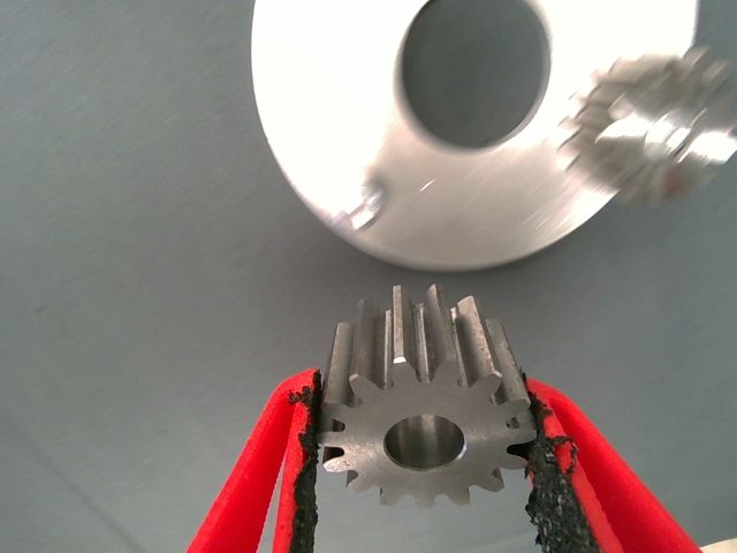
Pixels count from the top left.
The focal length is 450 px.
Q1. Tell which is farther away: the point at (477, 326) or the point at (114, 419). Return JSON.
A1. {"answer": "point at (114, 419)"}

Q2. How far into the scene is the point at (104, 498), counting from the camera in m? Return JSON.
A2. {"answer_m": 0.231}

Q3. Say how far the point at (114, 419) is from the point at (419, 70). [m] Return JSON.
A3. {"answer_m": 0.200}

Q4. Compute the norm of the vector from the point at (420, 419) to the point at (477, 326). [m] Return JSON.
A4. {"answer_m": 0.024}

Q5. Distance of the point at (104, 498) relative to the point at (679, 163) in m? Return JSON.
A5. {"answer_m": 0.290}

